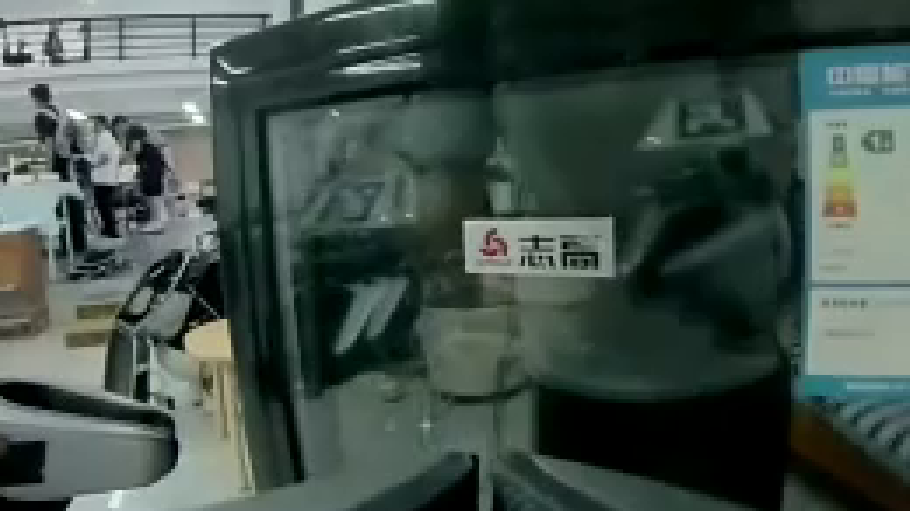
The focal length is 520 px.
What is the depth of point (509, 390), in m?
0.203
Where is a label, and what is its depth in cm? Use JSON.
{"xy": [904, 127], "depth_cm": 13.7}
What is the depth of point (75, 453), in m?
0.165
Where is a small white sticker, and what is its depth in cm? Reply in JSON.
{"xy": [502, 246], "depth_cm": 19.8}
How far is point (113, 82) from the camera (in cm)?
420.3
